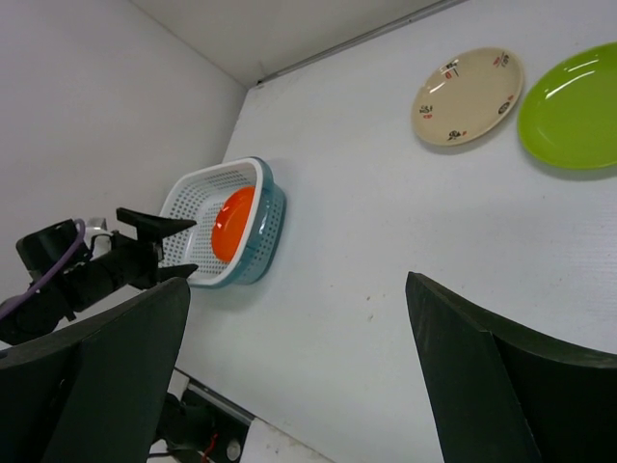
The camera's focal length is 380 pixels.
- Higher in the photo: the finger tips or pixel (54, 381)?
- The finger tips
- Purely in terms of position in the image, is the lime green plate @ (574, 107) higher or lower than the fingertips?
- Higher
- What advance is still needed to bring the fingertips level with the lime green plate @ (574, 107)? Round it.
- Roughly 29 centimetres
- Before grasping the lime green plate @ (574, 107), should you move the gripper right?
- Yes
